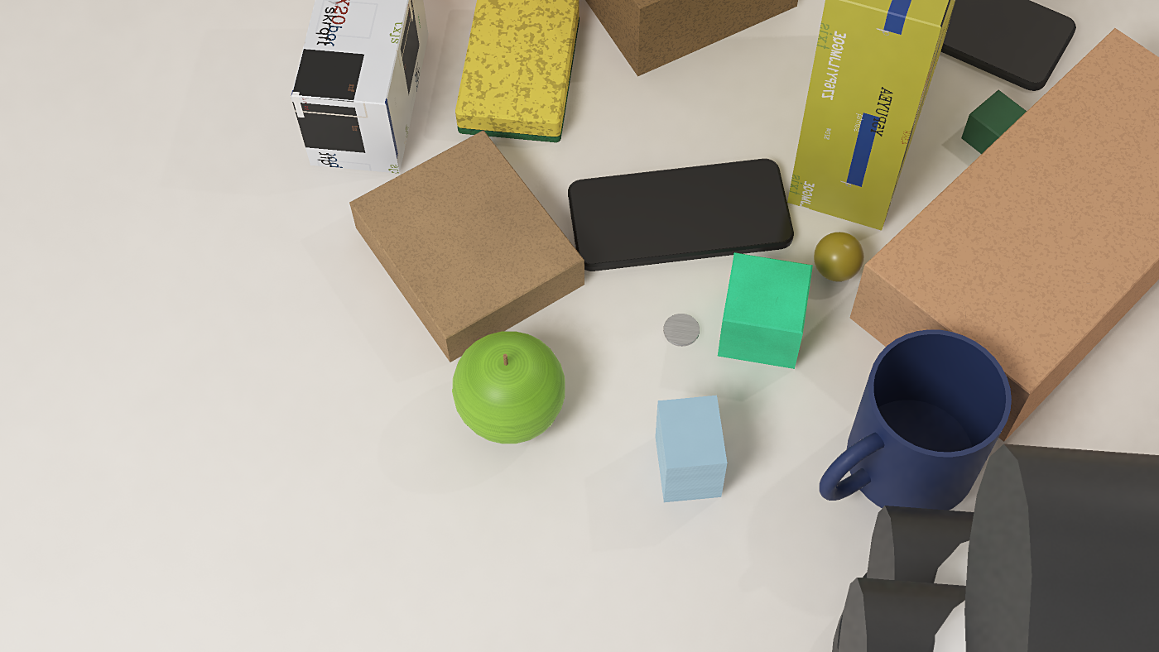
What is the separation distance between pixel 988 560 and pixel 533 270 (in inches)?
18.95

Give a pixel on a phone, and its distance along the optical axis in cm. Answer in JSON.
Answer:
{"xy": [680, 214], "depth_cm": 104.4}

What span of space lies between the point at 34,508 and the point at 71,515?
0.079 feet

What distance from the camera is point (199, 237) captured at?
1.050 meters

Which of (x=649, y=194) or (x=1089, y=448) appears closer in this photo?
(x=1089, y=448)

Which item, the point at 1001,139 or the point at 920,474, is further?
the point at 1001,139

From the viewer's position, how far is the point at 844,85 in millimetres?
932

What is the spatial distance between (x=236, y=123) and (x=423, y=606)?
376mm

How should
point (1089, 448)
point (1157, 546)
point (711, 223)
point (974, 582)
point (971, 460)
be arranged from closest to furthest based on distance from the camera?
point (1157, 546) → point (974, 582) → point (971, 460) → point (1089, 448) → point (711, 223)

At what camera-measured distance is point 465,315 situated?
98.1cm

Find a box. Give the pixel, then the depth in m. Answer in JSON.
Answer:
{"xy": [359, 82], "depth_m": 1.011}

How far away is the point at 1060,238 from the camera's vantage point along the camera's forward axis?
3.151 feet

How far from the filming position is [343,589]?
0.932 meters

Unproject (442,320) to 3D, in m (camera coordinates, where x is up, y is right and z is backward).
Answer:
(0.003, -0.085, -0.980)

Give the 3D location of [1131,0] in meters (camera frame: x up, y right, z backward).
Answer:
(0.234, 0.396, -1.135)

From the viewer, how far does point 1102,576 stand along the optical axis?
49.7 cm

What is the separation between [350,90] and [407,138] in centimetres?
8.6

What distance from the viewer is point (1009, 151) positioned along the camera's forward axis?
3.253 feet

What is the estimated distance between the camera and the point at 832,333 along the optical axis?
100.9 cm
